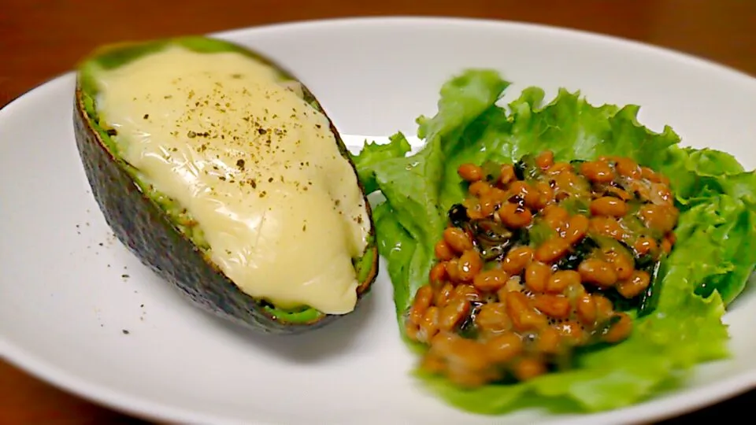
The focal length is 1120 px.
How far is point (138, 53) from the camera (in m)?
0.331
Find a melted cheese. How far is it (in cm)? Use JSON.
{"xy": [245, 171], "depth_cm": 29.8}
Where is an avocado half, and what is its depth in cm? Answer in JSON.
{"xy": [172, 230], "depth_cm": 29.0}
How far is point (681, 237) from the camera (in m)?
0.316
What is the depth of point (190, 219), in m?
0.293
